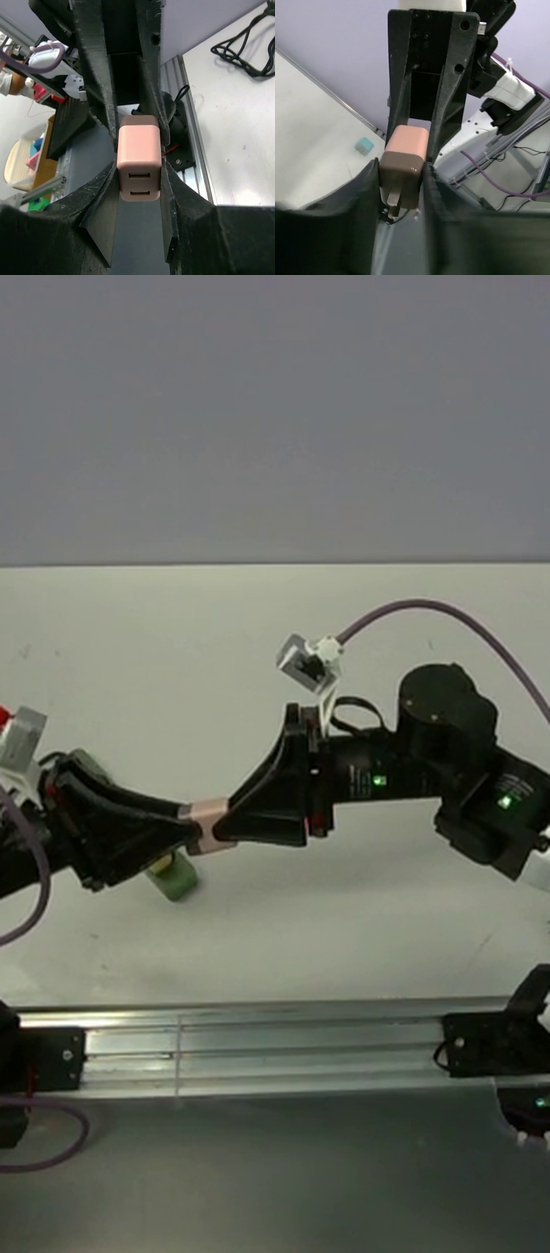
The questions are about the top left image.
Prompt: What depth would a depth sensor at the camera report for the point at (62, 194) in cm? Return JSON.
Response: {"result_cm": 82.3}

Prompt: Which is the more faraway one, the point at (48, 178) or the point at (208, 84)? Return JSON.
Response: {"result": "point at (48, 178)"}

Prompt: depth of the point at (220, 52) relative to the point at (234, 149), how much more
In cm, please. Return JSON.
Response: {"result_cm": 13.8}

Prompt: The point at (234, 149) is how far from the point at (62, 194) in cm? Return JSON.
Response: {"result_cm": 62.3}

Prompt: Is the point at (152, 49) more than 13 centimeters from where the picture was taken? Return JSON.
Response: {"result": true}

